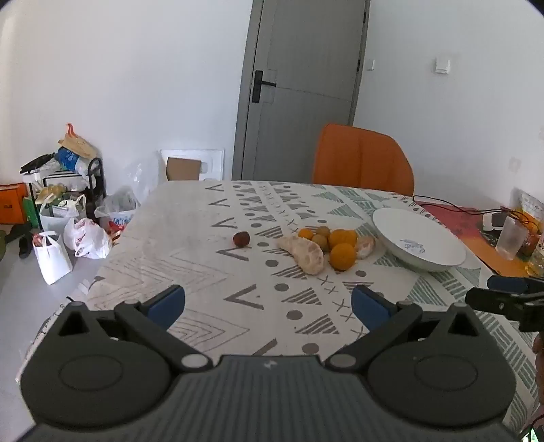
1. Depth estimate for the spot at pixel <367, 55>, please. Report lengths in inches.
Roughly 58.1 in
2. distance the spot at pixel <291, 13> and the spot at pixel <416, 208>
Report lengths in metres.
Roughly 1.603 m
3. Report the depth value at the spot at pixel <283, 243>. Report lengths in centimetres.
Roughly 38.2 cm
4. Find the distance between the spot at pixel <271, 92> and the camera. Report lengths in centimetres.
Roughly 156.6 cm
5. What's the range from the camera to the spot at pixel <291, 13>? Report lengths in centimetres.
Roughly 128.2 cm
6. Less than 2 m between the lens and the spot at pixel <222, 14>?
Yes
